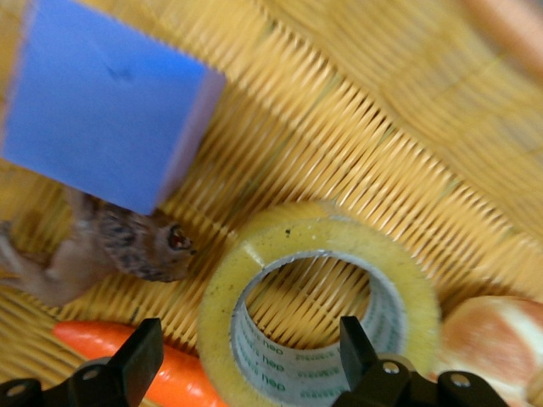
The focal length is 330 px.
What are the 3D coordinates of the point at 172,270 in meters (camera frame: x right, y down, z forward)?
(-0.052, 0.034, 0.168)

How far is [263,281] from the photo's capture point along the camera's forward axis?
0.194m

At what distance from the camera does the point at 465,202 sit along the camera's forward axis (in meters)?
0.184

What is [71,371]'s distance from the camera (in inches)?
7.31

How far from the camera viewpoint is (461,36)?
0.114 m

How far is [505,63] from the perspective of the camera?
11.4cm

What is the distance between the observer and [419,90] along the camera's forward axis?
0.145 meters

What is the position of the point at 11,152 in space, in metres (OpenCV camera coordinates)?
(-0.095, -0.019, 0.118)

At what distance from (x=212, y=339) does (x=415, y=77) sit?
0.484 feet

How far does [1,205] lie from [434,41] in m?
0.226

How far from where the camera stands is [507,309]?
0.166 meters

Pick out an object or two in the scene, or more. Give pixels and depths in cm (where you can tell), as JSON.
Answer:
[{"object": "croissant", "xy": [496, 339], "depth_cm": 16.0}, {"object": "carrot", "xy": [162, 376]}, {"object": "tape", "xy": [254, 253], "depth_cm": 14.2}]

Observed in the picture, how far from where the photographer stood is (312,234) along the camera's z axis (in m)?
0.142

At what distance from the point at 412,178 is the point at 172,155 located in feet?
0.422

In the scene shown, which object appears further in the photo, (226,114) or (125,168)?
(226,114)

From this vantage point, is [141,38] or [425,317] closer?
[141,38]

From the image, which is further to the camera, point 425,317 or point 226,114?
point 226,114

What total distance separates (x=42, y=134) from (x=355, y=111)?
0.141 m
